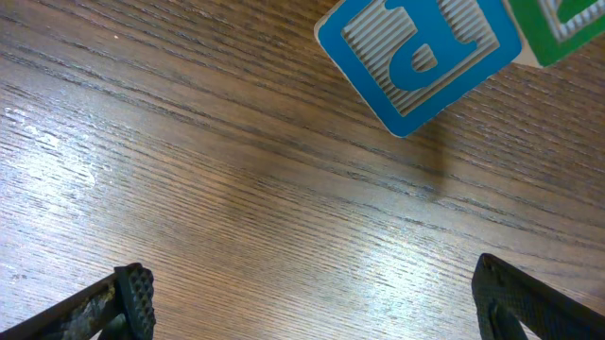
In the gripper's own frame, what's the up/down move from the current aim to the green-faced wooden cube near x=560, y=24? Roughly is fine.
up 7 cm

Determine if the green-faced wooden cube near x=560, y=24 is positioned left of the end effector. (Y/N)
N

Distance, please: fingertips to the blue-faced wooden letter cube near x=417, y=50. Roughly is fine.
about 7 cm

